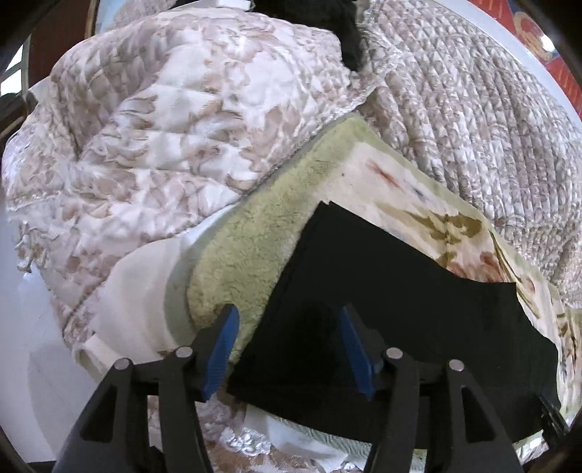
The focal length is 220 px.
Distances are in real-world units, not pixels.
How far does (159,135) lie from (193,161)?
0.04 meters

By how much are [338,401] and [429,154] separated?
490 mm

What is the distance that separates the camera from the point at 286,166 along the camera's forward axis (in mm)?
203

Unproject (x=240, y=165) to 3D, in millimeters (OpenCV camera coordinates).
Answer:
(-37, -67, 166)

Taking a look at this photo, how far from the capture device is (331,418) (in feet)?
0.31

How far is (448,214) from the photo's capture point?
0.998 ft

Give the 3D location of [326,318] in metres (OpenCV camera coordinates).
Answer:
(0.023, 0.042, 0.131)

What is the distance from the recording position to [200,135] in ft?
0.45

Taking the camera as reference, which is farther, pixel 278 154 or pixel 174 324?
pixel 278 154

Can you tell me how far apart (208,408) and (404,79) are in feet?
1.84

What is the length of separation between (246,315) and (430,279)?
0.17 m

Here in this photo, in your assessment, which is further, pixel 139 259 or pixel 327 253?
pixel 327 253

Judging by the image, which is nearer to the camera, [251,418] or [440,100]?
[251,418]

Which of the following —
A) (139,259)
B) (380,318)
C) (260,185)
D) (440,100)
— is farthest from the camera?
(440,100)

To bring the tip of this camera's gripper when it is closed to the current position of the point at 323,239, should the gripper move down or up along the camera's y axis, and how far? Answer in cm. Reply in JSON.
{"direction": "up", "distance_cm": 4.3}

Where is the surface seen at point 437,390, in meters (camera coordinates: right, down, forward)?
(0.054, 0.051, 0.055)

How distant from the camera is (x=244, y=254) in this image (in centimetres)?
13.9

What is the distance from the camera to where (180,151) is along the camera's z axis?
0.14 meters

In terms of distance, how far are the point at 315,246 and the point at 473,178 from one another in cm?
48.3

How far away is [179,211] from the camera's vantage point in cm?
15.5

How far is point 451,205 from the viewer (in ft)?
1.13

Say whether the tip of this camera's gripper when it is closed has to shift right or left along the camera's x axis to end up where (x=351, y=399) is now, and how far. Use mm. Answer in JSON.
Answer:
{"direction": "right", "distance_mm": 37}

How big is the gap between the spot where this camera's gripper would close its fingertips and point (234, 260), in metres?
0.04

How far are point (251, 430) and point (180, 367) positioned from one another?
0.06 m

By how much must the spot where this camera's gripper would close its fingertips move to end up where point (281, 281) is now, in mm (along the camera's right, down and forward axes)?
(-4, -15, 7)

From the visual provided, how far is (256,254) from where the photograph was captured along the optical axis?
14.2cm

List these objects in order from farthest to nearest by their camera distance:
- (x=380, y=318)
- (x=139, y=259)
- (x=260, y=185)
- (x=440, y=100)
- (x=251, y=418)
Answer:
1. (x=440, y=100)
2. (x=260, y=185)
3. (x=380, y=318)
4. (x=139, y=259)
5. (x=251, y=418)
